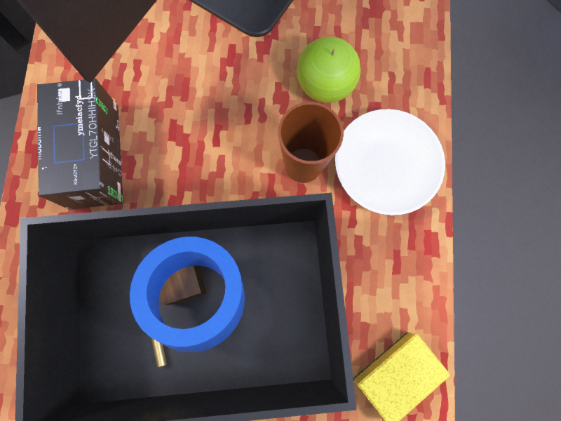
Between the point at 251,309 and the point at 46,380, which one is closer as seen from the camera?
the point at 46,380

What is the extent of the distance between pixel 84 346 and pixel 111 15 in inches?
14.24

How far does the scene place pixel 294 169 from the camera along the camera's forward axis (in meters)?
0.49

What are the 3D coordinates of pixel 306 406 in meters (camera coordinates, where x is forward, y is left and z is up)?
(0.394, -0.023, -0.175)

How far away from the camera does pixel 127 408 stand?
0.45 meters

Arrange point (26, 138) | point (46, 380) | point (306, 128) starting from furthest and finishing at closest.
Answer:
point (26, 138) > point (306, 128) > point (46, 380)

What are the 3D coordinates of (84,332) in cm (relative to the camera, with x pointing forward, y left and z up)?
(51.5, 22.8, -14.2)

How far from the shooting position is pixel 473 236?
1.22 meters

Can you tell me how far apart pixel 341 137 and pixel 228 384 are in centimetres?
30.5

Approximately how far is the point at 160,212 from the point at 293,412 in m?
0.22

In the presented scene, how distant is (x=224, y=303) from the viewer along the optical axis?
423 mm

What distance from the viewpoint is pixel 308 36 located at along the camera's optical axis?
59.9 centimetres

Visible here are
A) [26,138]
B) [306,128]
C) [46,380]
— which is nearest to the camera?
[46,380]

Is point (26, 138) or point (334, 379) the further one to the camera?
point (26, 138)

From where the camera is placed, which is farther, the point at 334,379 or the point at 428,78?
the point at 428,78

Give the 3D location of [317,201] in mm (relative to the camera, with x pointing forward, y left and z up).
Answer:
(433, -36, 9)

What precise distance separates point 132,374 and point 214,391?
3.79 inches

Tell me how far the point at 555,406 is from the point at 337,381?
1.00m

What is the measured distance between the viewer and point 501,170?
4.143 ft

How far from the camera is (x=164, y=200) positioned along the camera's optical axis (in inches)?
21.67

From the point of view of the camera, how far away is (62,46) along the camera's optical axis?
0.39 metres

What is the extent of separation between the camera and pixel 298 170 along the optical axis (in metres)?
0.49

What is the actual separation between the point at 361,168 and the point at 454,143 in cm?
83.3
